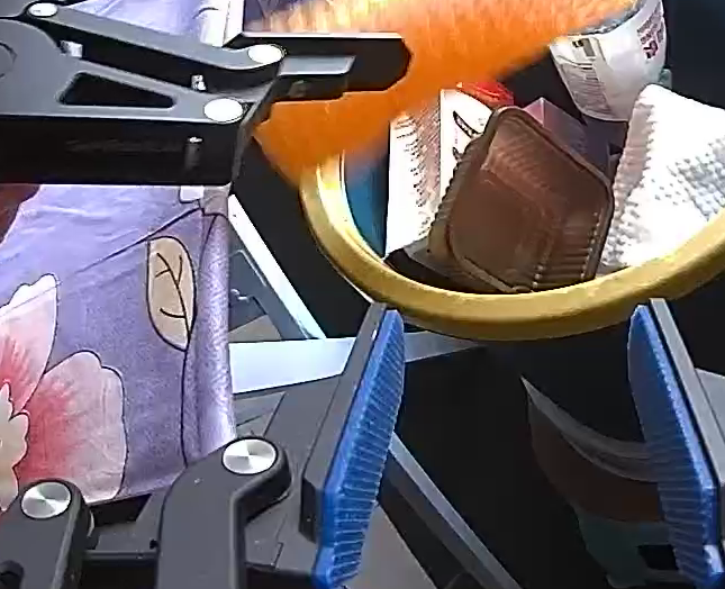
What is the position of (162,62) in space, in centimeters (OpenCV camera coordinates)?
(-5.1, -5.4, 15.9)

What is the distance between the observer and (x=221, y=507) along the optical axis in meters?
0.079

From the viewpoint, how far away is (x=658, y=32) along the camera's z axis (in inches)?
10.19

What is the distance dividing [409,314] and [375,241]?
0.070 metres

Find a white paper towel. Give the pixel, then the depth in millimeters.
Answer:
(692, 160), 233 millimeters

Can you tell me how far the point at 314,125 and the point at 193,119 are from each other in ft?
0.260

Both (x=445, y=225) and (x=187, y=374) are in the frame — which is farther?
(x=445, y=225)

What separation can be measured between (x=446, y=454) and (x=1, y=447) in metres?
0.732

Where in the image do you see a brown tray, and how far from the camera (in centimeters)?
(526, 216), 25.9 centimeters

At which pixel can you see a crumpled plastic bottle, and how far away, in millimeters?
[616,57], 262 millimeters

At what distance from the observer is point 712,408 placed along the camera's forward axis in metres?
0.087

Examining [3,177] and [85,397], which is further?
[85,397]

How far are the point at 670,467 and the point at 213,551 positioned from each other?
6.1cm

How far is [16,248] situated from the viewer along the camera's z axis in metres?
0.326

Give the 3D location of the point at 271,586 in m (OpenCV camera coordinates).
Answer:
(-0.012, 0.034, 0.075)

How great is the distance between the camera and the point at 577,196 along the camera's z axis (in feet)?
0.875

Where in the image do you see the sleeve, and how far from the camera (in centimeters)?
(470, 1), 21.1 centimeters

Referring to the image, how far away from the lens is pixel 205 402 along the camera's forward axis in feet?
0.649

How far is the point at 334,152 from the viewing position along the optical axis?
22.6 cm

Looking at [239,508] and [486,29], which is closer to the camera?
[239,508]

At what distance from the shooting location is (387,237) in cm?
30.8
